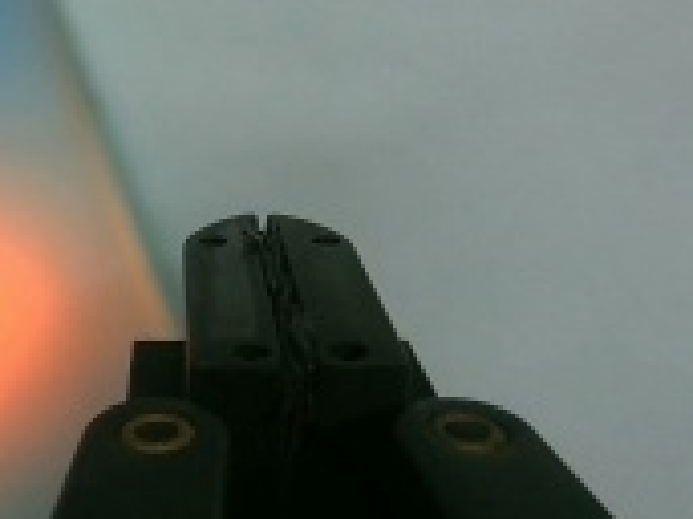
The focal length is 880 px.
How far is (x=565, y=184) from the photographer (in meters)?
0.145

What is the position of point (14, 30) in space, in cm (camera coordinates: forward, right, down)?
(13.4, -5.3, -3.7)

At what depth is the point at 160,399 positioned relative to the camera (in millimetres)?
75

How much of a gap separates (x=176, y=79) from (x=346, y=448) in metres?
0.078

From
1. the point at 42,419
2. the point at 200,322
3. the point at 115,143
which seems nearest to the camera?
the point at 200,322

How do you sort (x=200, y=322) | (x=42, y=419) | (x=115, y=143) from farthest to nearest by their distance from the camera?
(x=115, y=143) → (x=42, y=419) → (x=200, y=322)

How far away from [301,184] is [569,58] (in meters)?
0.053

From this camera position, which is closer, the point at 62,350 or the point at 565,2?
the point at 62,350

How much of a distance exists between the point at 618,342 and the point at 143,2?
90mm

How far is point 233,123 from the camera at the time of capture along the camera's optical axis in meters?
0.136

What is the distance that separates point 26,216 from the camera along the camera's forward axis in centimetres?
12.0

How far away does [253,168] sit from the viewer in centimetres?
13.3

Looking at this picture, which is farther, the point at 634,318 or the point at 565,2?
the point at 565,2

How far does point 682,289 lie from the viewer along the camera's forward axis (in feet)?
0.462

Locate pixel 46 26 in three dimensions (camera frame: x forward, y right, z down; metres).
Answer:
(0.136, -0.048, -0.038)

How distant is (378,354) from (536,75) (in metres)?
0.087

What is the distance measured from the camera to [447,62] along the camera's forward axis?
15.0 cm

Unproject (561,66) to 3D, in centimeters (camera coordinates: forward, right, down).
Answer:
(15.4, 3.4, -3.2)

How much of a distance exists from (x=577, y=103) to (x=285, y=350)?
88 millimetres

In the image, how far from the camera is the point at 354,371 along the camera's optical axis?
78 mm

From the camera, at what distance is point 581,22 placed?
160 mm

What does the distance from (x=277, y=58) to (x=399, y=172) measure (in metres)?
0.027

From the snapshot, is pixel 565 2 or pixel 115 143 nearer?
pixel 115 143
